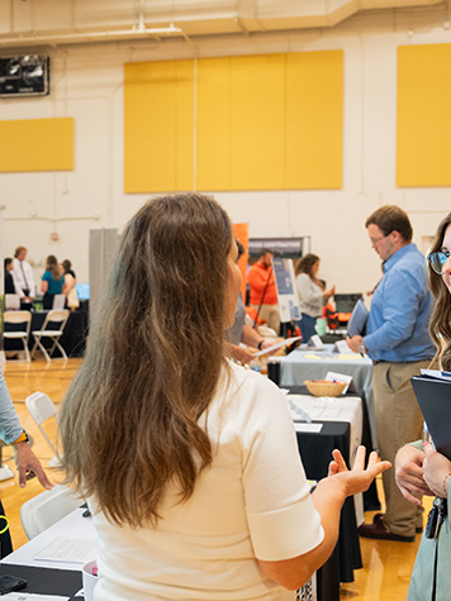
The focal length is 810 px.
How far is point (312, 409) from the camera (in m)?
4.344
